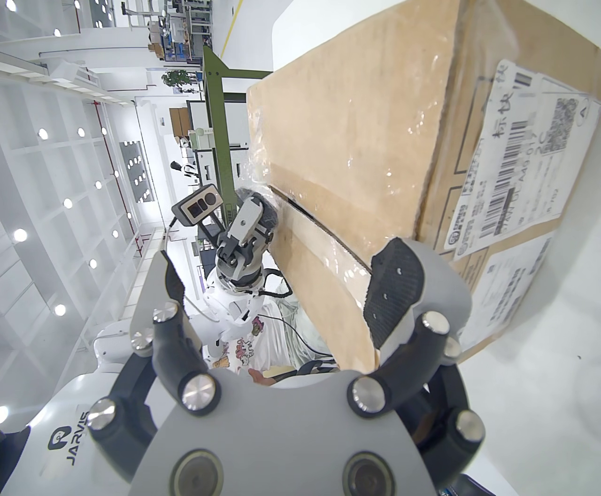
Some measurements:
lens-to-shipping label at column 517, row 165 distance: 10.0 cm
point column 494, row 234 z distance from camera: 11.9 cm
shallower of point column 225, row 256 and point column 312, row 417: point column 312, row 417
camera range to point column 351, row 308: 15.4 cm
